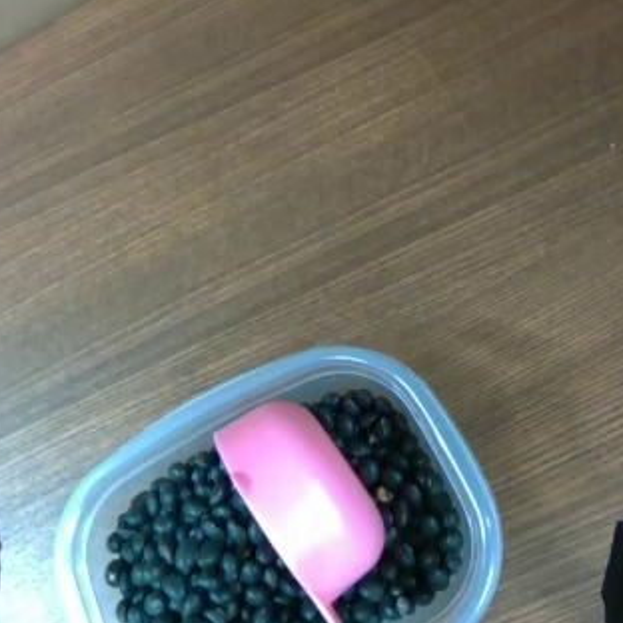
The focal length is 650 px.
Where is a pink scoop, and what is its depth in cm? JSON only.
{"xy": [294, 480], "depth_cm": 20.7}
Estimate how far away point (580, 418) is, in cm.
29.1
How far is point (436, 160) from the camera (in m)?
0.336
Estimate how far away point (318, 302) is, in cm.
32.8
